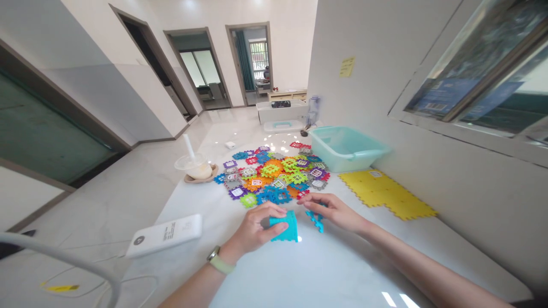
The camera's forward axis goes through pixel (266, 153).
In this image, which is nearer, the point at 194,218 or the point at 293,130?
the point at 194,218

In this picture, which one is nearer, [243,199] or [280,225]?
[280,225]

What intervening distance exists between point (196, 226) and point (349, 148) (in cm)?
61.2

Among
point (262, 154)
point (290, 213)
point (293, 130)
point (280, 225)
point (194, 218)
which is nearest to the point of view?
point (280, 225)

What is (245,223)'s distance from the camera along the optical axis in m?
0.27

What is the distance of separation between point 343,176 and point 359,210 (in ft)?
0.46

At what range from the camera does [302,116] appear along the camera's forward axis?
92.8 cm

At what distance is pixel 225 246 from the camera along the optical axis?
0.26 m

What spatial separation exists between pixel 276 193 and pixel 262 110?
2.734 feet

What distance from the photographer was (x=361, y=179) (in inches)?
16.98

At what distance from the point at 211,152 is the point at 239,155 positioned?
0.16 meters

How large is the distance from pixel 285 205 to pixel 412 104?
19.28 inches

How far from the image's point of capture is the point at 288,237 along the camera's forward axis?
25.9 centimetres

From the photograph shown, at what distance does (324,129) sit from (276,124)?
395 millimetres

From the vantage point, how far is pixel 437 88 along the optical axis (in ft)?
0.99

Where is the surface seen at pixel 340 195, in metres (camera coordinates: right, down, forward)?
(0.215, 0.162, 0.387)

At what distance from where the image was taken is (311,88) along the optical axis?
0.80m

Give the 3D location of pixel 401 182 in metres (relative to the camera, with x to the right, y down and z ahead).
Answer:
(0.404, 0.116, 0.397)

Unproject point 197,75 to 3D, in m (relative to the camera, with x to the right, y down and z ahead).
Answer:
(-3.148, -4.659, 5.961)

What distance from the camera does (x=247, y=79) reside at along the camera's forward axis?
596.5 cm

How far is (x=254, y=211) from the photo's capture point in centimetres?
28.0

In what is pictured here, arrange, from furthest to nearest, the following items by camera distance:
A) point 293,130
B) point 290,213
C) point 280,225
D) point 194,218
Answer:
1. point 293,130
2. point 194,218
3. point 290,213
4. point 280,225
